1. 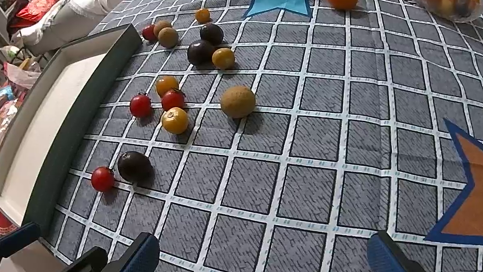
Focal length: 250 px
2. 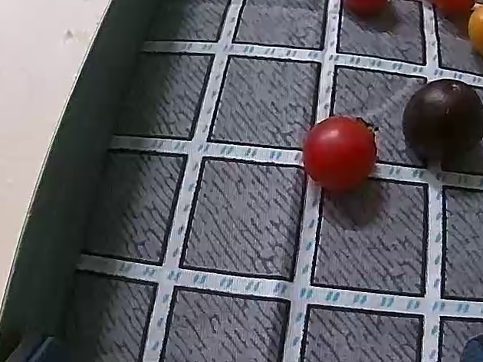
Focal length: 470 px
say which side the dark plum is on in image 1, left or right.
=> left
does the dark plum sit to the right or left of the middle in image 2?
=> right
